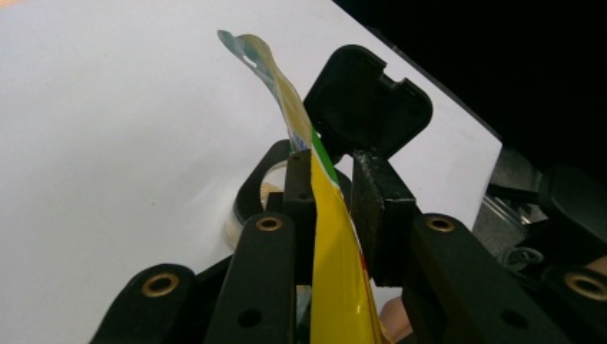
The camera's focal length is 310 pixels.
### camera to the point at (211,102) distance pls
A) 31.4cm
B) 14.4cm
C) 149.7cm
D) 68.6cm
A)

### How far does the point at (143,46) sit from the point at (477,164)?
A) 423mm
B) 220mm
A)

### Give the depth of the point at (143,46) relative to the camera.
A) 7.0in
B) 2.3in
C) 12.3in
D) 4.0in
C)

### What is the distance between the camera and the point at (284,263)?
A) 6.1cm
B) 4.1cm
A)

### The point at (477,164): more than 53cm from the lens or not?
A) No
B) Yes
A)

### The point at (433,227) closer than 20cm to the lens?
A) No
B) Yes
B)

